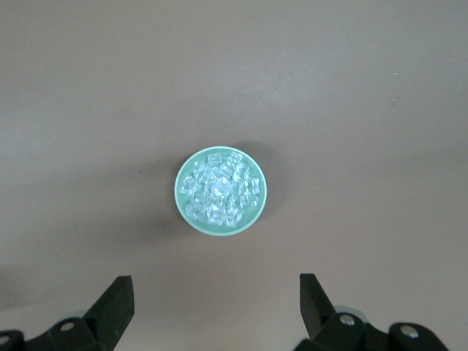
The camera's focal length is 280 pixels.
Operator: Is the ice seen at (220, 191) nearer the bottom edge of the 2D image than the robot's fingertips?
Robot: no
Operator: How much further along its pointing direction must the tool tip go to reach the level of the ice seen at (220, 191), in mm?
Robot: ~267 mm
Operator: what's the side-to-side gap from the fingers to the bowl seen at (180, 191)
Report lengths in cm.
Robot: left 6.8 cm
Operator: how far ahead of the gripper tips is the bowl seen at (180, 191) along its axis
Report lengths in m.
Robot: ~0.263 m
